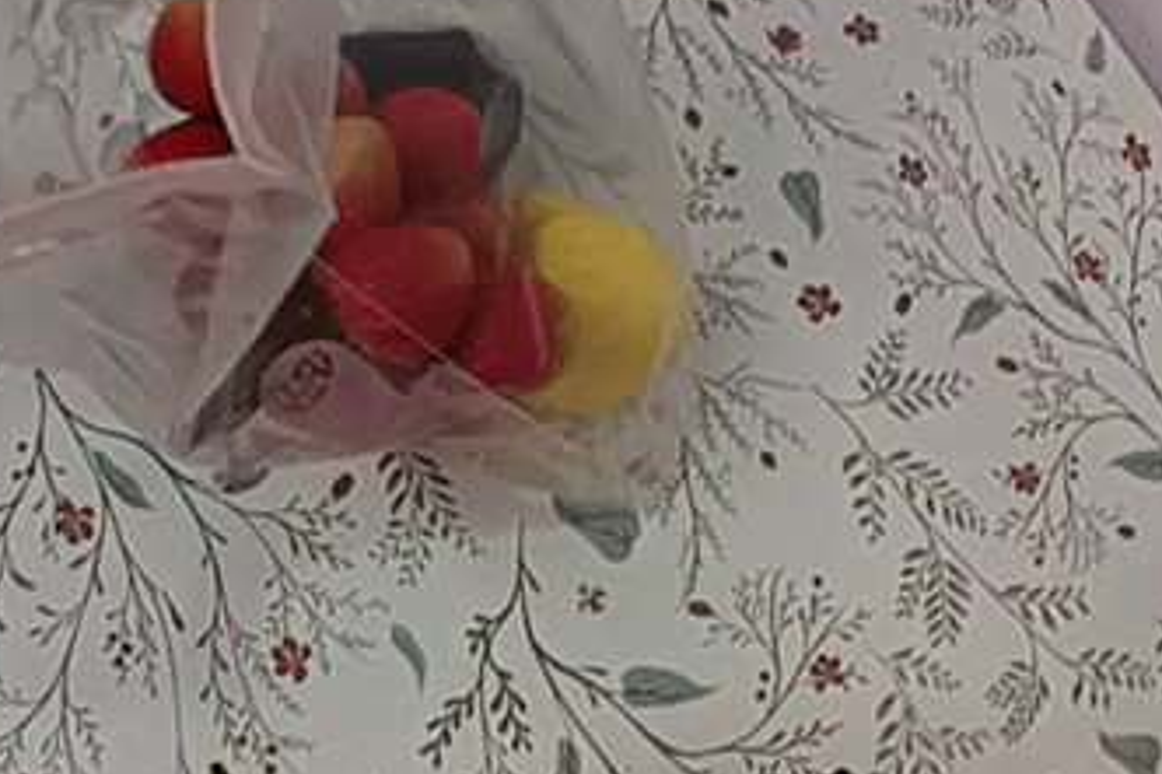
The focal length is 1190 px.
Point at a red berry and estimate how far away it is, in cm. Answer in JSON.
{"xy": [432, 124], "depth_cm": 34.3}
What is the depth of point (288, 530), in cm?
38.8
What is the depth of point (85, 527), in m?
0.380
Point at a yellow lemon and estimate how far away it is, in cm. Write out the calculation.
Location: (621, 281)
Edges: (604, 214), (608, 410)
Size in pixels = √((608 - 604)² + (410 - 214)²) = 196 px
Real size ≈ 6.3 cm
Depth = focal length · real size / size in pixels = 1190 · 6.3 / 196 = 38.2 cm
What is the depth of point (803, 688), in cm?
38.0
